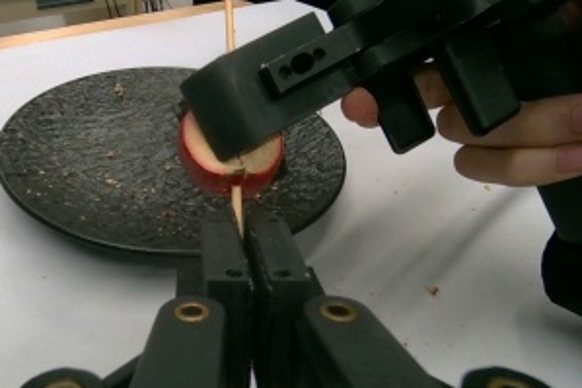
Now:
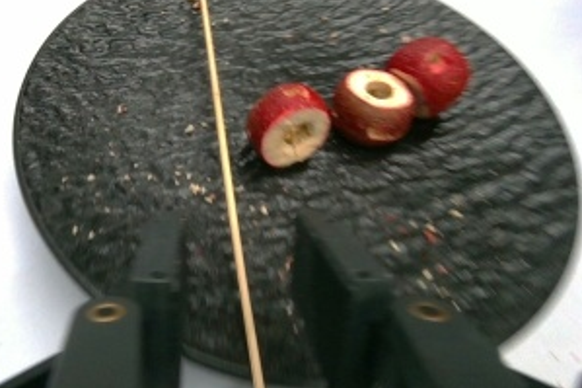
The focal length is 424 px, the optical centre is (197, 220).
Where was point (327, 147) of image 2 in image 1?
hidden
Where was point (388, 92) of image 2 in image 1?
hidden
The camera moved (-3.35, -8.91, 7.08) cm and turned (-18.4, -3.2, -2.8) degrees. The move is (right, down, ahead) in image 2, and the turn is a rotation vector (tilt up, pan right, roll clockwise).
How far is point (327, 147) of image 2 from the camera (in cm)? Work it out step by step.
Match in image 1: hidden, so can't triangulate
Depth by eye ~ 17.1 cm
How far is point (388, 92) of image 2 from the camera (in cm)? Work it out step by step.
Match in image 1: hidden, so can't triangulate
Depth by eye ~ 16.4 cm
